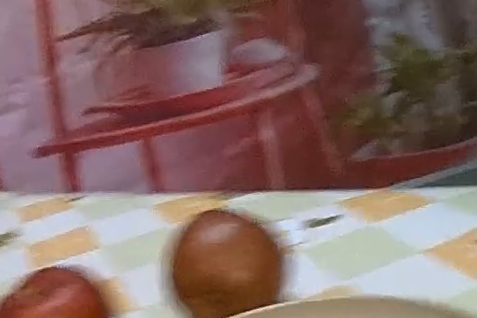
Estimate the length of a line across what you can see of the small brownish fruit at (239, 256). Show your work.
Physical size ≈ 5.8 cm
Edges: (170, 278), (279, 244)
Apparent size = √((279 - 170)² + (278 - 244)²) = 114 px
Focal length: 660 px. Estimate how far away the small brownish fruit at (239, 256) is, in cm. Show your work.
Depth = focal length × physical size / apparent size = 660 × 5.8 / 114 = 33.6 cm
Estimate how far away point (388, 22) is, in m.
1.048
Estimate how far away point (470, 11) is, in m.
1.088
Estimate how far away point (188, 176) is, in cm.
102.5
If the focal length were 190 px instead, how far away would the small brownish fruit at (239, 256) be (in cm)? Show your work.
Depth = focal length × physical size / apparent size = 190 × 5.8 / 114 = 9.7 cm
